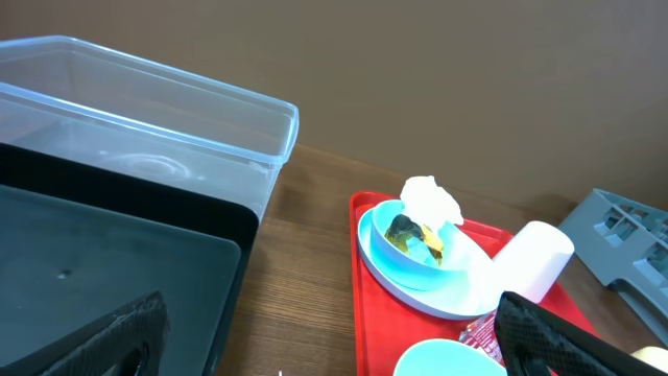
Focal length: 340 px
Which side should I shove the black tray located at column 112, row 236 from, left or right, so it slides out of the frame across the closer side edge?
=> right
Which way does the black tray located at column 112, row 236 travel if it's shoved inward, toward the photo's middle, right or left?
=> right
